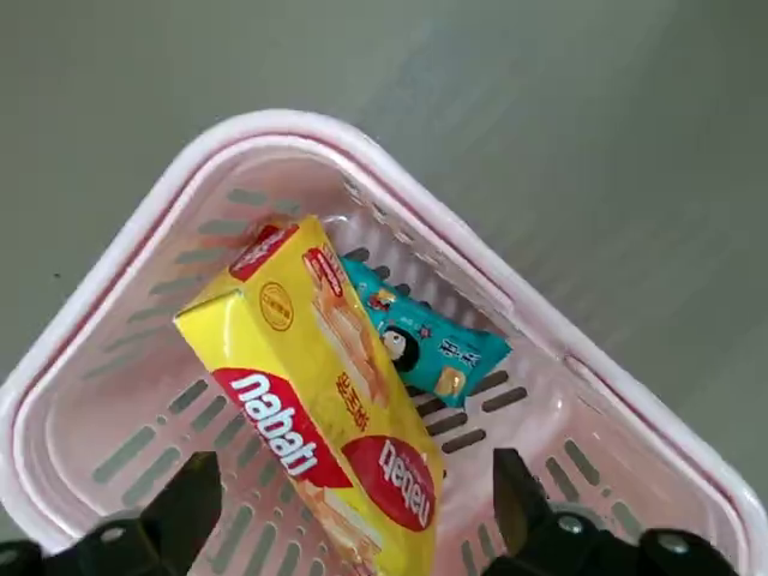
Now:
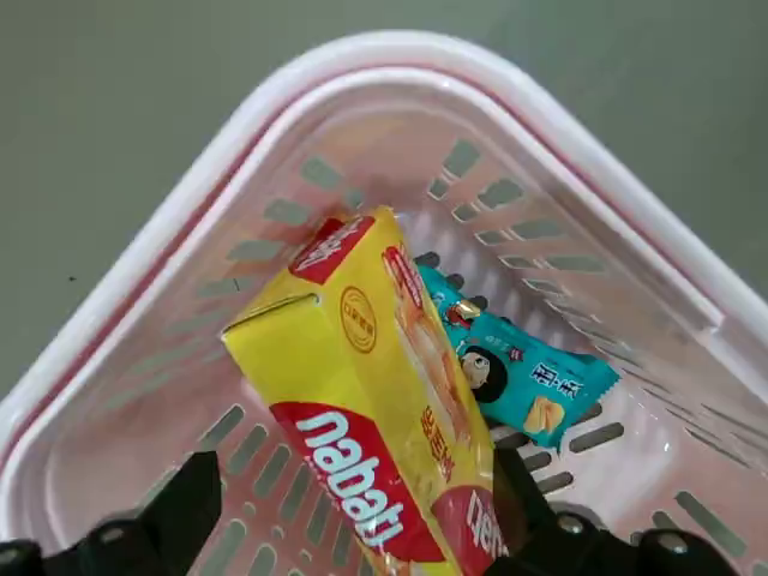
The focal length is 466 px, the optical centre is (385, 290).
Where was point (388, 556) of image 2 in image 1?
[306, 482]
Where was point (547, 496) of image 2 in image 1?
[466, 449]
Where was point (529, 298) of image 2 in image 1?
[443, 285]
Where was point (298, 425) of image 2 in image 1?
[233, 385]
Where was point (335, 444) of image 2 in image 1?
[260, 398]
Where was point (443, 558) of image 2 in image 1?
[351, 485]
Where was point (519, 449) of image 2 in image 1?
[439, 411]
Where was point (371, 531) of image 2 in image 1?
[292, 463]
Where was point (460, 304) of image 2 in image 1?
[379, 292]
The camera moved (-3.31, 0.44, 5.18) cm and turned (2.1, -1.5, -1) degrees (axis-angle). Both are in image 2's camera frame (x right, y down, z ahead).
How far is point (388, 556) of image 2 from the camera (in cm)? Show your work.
In image 1: (306, 482)
Lens distortion: small
Corrected for the turn = (306, 482) rotated by (-2.1, 1.5, 1) degrees = (314, 500)
Shift in x = 314 − 388 = -74 px
Pixels from centre = 314 − 385 = -71 px
Depth = (focal length × move right − pixels from centre × move ahead) / shift = (466 × (-3.31) − (-71) × 5.18) / (-74) = (-1542.46 − (-367.78)) / (-74) = -1174.68 / (-74) = 15.9 cm
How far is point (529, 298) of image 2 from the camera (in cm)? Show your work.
In image 1: (443, 285)
Lens distortion: small
Corrected for the turn = (443, 285) rotated by (-2.1, 1.5, 1) degrees = (455, 303)
Shift in x = 455 − 529 = -74 px
Pixels from centre = 455 − 385 = 70 px
Depth = (focal length × move right − pixels from centre × move ahead) / shift = (466 × (-3.31) − 70 × 5.18) / (-74) = (-1542.46 − 362.6) / (-74) = -1905.06 / (-74) = 25.7 cm
